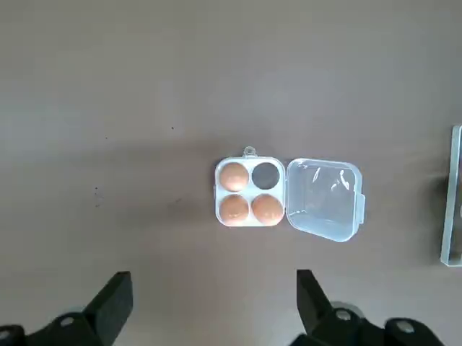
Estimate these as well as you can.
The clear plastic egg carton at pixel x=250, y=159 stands 42 millimeters high.
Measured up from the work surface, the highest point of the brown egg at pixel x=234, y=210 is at 52 millimeters.
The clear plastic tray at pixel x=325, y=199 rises 111 millimeters from the work surface.
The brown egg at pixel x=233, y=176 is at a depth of 386 millimeters.
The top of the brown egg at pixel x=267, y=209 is 53 millimeters above the work surface.
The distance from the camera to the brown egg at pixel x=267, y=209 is 398 millimeters.
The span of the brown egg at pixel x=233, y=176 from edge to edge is 40 millimeters.
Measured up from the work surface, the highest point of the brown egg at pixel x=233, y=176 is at 53 millimeters.
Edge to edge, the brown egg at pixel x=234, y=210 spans 41 millimeters.
